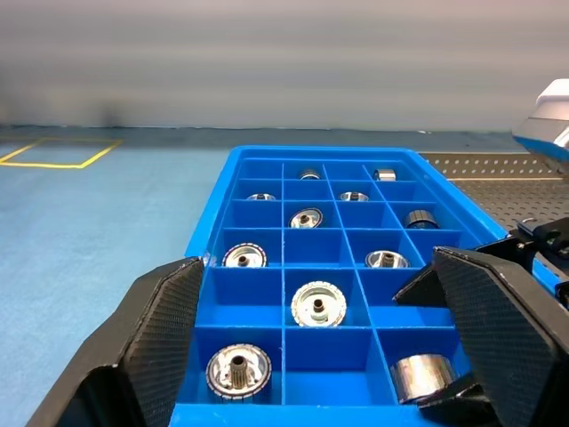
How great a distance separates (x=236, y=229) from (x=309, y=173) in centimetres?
15.4

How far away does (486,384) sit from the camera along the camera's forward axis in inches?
3.14

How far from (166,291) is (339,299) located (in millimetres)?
164

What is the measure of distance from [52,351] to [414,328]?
0.732 feet

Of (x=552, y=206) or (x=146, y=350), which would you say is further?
(x=552, y=206)

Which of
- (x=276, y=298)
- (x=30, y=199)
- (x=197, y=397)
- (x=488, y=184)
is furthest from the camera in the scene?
(x=488, y=184)

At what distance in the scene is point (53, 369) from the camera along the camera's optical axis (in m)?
0.21

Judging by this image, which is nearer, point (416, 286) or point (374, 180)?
point (416, 286)

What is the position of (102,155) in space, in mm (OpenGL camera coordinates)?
(-289, 98, -557)

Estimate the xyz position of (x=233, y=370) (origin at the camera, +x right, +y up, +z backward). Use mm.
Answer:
(-26, -78, -179)

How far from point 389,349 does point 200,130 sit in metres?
0.58

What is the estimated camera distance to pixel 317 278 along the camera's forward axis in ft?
0.80

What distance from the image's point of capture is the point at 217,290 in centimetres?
25.0

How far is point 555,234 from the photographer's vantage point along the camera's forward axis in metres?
0.18

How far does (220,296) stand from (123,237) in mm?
149

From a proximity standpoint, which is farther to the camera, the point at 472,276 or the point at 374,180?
the point at 374,180

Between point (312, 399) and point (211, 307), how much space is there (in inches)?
3.57

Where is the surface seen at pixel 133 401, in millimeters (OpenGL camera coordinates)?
(-27, -33, -63)

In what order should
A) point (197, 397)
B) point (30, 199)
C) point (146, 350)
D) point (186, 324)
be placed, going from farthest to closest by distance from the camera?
point (30, 199) > point (197, 397) > point (186, 324) > point (146, 350)

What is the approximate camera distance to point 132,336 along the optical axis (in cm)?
6.4

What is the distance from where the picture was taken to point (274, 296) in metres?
0.25

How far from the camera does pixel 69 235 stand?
0.34 metres

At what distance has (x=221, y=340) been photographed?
0.643 feet
